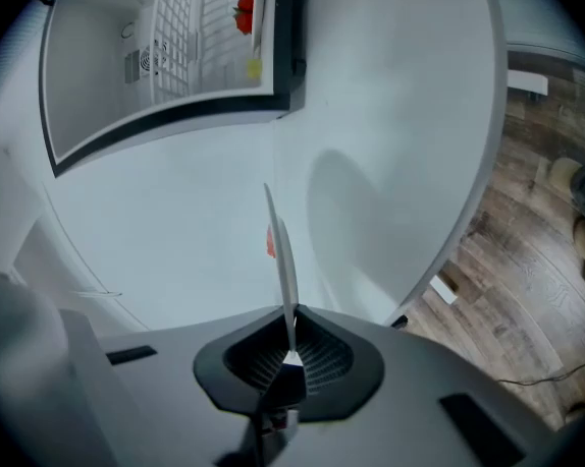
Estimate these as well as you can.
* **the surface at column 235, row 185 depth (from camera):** 23 inches
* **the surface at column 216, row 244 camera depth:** 28 inches
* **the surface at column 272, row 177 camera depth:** 23 inches
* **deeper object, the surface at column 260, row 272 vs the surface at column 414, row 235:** the surface at column 260, row 272
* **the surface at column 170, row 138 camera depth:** 16 inches
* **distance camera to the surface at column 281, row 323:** 4 inches
